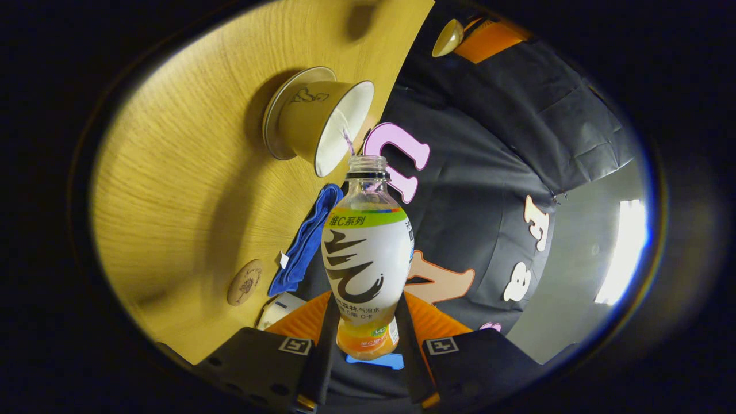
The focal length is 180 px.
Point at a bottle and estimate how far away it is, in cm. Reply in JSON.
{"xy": [366, 232], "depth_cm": 8.7}
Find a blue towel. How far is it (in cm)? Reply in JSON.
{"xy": [307, 239], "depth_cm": 39.2}
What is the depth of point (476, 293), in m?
0.633
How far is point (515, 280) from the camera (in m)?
0.682
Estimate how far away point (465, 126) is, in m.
0.594
